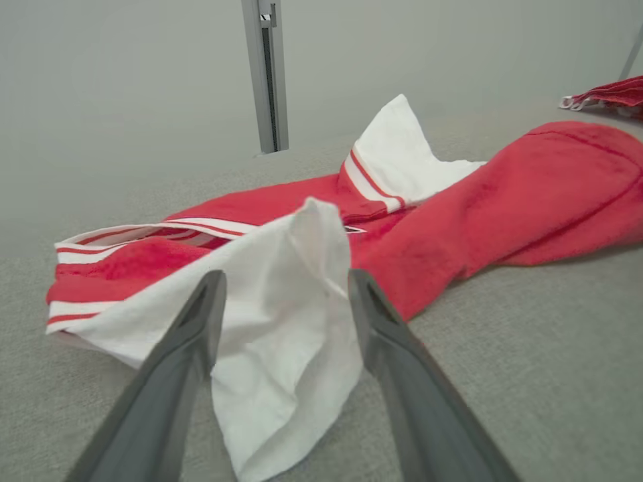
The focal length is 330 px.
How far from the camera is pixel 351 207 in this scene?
9.79 inches

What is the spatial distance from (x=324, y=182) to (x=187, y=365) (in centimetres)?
23.3

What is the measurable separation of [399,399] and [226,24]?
662 mm

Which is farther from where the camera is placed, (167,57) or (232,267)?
(167,57)

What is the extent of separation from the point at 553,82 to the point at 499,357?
1012 mm

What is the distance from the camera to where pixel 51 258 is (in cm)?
23.9

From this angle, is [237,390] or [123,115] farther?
[123,115]

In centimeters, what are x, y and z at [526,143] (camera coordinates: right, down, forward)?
(16.1, -7.7, 27.0)

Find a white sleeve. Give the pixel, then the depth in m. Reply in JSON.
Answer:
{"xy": [276, 314], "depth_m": 0.138}

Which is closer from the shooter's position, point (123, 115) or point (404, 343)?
point (404, 343)

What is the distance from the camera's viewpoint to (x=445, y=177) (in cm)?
28.7

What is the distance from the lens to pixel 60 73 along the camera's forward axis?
1.637 feet

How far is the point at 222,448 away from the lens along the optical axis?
0.439ft

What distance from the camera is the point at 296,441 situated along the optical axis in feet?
0.43

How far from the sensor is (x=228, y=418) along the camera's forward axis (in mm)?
133

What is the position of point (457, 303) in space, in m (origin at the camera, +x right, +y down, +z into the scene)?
(0.078, 0.036, 0.193)

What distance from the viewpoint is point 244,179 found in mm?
332

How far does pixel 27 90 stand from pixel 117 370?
0.59m
